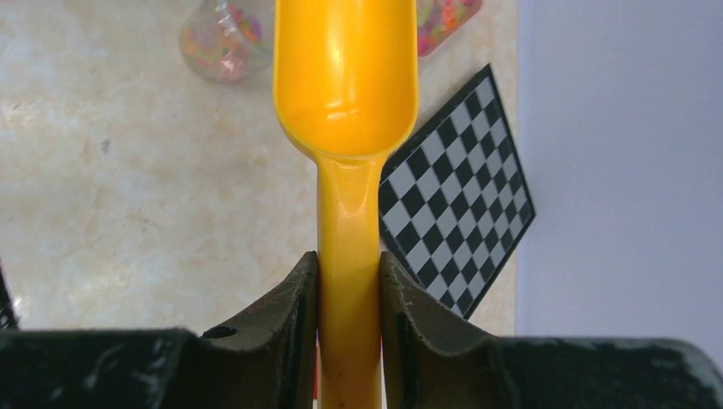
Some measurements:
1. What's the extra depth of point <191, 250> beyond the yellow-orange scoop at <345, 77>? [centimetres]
20.9 centimeters
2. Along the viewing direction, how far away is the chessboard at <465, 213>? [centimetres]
56.6 centimeters
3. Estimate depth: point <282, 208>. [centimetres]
40.0 centimeters
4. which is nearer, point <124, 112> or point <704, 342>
Point <124, 112>
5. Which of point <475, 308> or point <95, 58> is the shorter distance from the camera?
Point <95, 58>
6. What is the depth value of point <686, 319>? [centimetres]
55.6 centimeters
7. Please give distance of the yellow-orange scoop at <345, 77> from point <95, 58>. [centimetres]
26.0 centimeters
